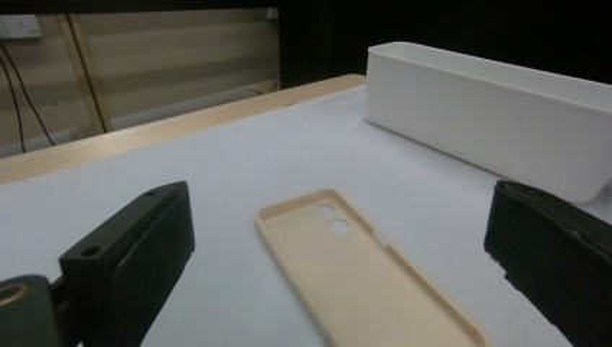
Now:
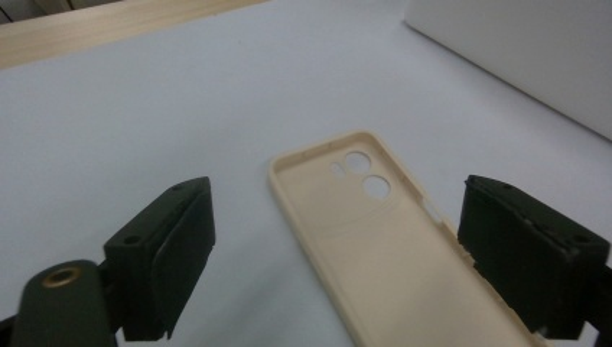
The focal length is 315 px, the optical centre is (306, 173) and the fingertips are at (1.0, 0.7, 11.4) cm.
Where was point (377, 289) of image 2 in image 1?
[338, 294]
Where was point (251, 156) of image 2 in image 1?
[243, 210]
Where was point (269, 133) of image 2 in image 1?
[257, 195]
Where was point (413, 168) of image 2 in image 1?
[368, 213]
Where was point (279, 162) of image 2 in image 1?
[263, 211]
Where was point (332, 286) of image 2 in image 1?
[302, 292]
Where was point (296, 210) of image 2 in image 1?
[277, 243]
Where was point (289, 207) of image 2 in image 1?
[271, 241]
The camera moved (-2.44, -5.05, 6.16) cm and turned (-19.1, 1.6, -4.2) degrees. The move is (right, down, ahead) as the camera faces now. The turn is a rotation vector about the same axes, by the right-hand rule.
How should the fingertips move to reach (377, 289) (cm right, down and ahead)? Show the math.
Match in image 1: (338, 294)
Lens distortion: small
Without the rotation = (338, 294) rotated by (19.1, -1.6, 4.2) degrees = (323, 185)
Disparity in y = 185 − 289 = -104 px
Pixels from centre = 185 − 173 = 12 px
Depth = (focal length × move down − pixels from centre × move ahead) / disparity = (315 × (-5.05) − 12 × 6.16) / (-104) = (-1590.75 − 73.92) / (-104) = -1664.67 / (-104) = 16.0 cm
Right of the camera = (x − centre x) × depth / focal length = (377 − 306) × 16.0 / 315 = 3.6 cm
Down from the camera = (y − centre y) × depth / focal length = (289 − 173) × 16.0 / 315 = 5.9 cm
From the fingertips = (right, down, depth) − fingertips = (3.6, 5.9, 16.0) − (1.0, 0.7, 11.4) = (2.6, 5.2, 4.6) cm
Would closing now pinch that exact spot? no
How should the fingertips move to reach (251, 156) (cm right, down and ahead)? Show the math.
Match in image 1: (243, 210)
Lens distortion: small
Without the rotation = (243, 210) rotated by (19.1, -1.6, 4.2) degrees = (234, 98)
Disparity in y = 98 − 156 = -58 px
Pixels from centre = 98 − 173 = -75 px
Depth = (focal length × move down − pixels from centre × move ahead) / disparity = (315 × (-5.05) − (-75) × 6.16) / (-58) = (-1590.75 − (-462)) / (-58) = -1128.75 / (-58) = 19.5 cm
Right of the camera = (x − centre x) × depth / focal length = (251 − 306) × 19.5 / 315 = -3.4 cm
Down from the camera = (y − centre y) × depth / focal length = (156 − 173) × 19.5 / 315 = -1.1 cm
From the fingertips = (right, down, depth) − fingertips = (-3.4, -1.1, 19.5) − (1.0, 0.7, 11.4) = (-4.4, -1.8, 8.1) cm
Would closing now pinch that exact spot? no
